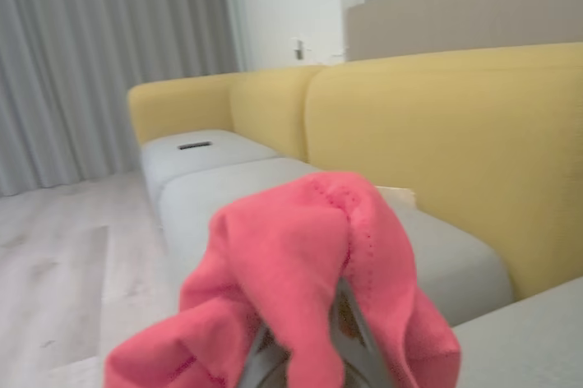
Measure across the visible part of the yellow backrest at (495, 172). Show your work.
Real size ≈ 42.9 cm
Endpoints: (488, 49), (501, 257)
Apparent size = √((501 − 488)² + (257 − 49)²) = 208 px
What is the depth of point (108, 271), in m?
1.607
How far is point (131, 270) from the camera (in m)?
1.601
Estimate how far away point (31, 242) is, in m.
2.010
